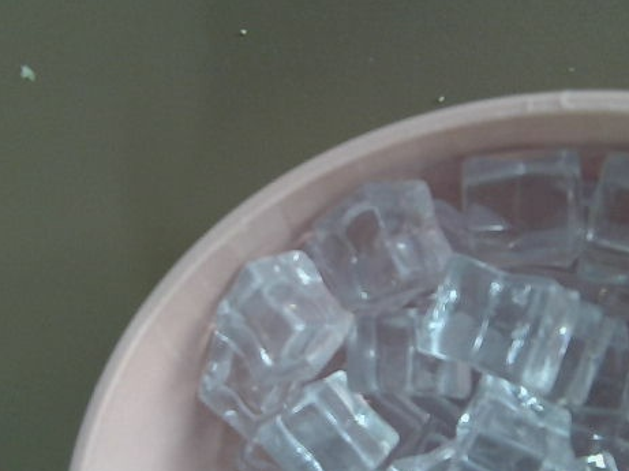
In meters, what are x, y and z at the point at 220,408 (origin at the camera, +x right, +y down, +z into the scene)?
(-0.024, 0.045, 0.160)

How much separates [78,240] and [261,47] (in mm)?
98

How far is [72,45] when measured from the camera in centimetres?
23.1

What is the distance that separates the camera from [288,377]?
147 millimetres

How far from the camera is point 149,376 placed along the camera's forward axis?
0.139 meters

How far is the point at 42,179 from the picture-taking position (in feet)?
0.778

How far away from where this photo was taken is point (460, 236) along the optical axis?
138 mm

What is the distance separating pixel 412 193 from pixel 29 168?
162 millimetres

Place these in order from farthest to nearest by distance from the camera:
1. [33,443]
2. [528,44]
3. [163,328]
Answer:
[33,443]
[528,44]
[163,328]

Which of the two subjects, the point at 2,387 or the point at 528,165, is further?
the point at 2,387

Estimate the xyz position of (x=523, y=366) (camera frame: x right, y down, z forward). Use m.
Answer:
(0.044, 0.028, 0.132)

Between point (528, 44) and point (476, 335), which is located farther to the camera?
point (528, 44)

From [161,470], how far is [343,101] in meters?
0.127

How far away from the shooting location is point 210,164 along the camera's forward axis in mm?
223

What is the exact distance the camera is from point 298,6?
0.213 m

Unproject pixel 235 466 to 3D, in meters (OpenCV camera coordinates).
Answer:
(-0.024, 0.069, 0.184)

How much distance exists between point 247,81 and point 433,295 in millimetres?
115

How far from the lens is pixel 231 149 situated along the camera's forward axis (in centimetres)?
22.1

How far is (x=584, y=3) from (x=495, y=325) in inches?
4.63

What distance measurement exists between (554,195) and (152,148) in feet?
0.478

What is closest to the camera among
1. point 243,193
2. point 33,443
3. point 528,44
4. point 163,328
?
point 163,328

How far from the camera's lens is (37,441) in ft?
0.807

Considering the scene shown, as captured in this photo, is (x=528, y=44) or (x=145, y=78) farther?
(x=145, y=78)
